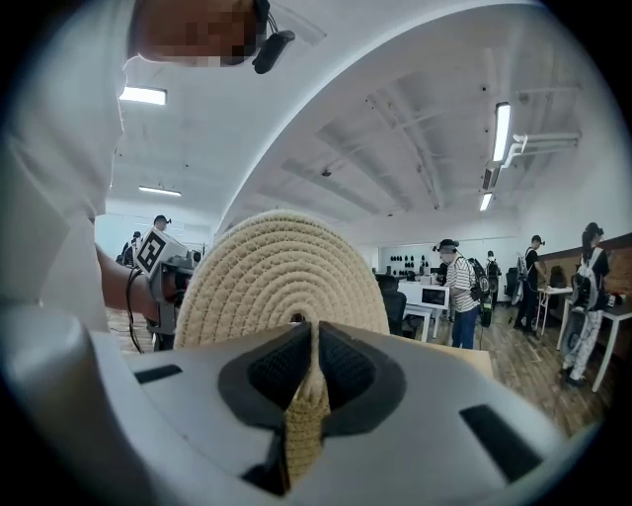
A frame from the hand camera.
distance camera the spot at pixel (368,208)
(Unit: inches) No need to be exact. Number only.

228

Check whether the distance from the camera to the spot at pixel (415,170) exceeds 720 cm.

no

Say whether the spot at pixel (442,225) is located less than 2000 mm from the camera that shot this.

no

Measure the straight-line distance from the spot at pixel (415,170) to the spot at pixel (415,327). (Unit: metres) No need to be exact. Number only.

3.49

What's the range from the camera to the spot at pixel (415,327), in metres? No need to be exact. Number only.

1.23

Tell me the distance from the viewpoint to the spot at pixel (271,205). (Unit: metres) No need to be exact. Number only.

5.70

